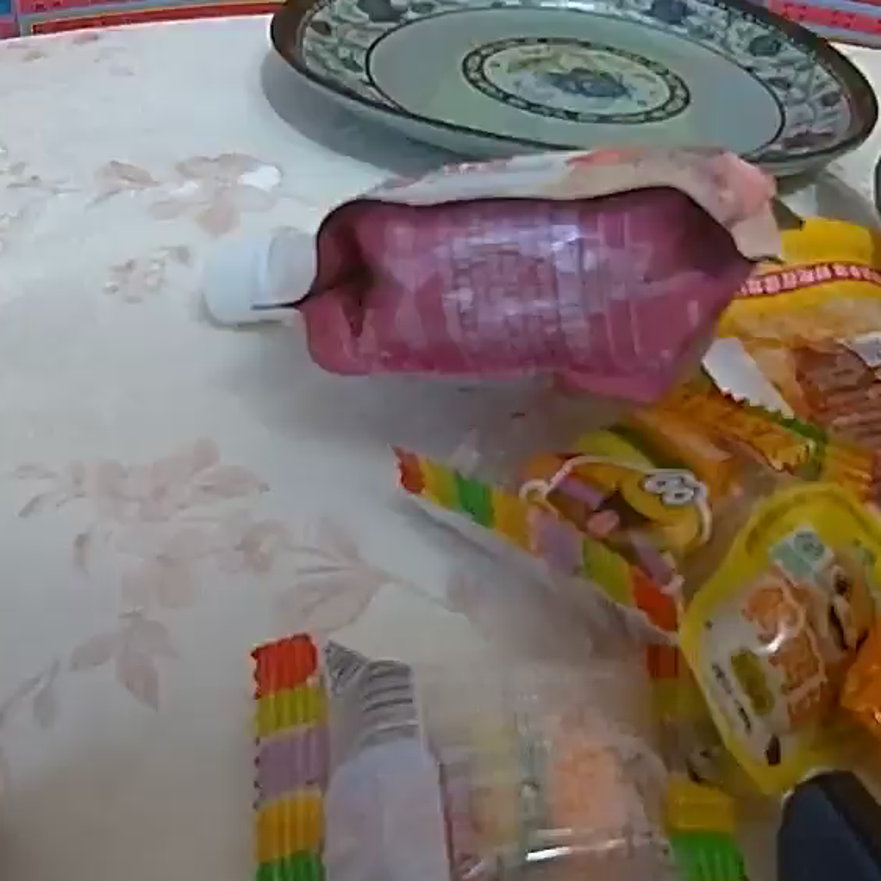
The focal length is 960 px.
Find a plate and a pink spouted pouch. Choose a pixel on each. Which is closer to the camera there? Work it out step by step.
Plate: pixel (483, 53), depth: about 26.9 cm
Pink spouted pouch: pixel (595, 272), depth: about 11.5 cm
Depths: 11.5 < 26.9
Closer to the camera: pink spouted pouch
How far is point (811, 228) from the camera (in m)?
0.186
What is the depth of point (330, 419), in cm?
16.3
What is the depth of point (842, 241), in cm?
18.5
